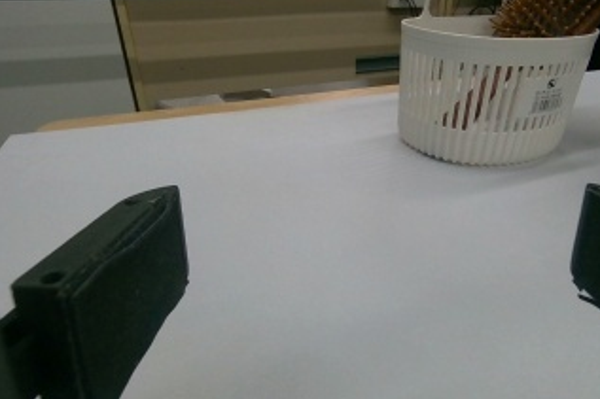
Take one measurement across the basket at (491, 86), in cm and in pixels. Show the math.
True span: about 14.4 cm
Opposite edges: (402, 34), (575, 95)
Span in the image = sqrt((575 - 402)^2 + (95 - 34)^2) = 183 px
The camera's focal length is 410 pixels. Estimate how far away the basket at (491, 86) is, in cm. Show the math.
Distance = focal length * true span / span in the image = 410 * 14.4 / 183 = 32.3 cm
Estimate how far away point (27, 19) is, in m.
1.126
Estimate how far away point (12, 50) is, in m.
1.138
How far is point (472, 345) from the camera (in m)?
0.181
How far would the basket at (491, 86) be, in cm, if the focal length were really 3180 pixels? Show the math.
Distance = focal length * true span / span in the image = 3180 * 14.4 / 183 = 250.2 cm
